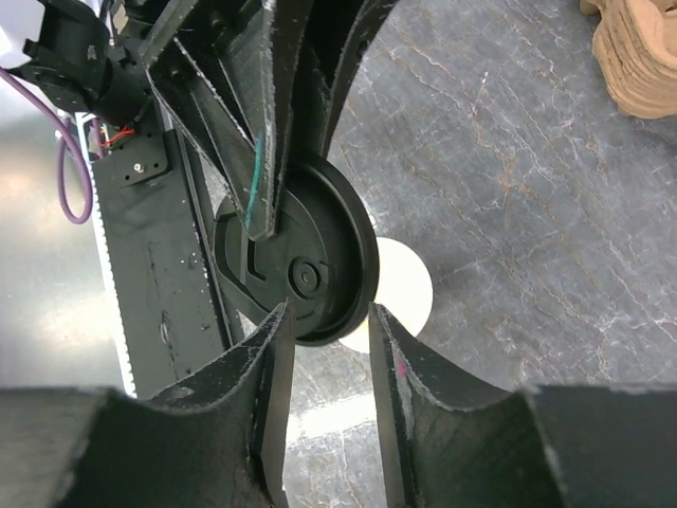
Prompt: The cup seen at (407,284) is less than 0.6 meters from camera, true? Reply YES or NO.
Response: YES

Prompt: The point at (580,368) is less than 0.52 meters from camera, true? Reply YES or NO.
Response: YES

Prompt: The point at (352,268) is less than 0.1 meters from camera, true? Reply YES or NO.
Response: NO

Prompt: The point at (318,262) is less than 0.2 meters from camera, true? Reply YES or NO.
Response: YES

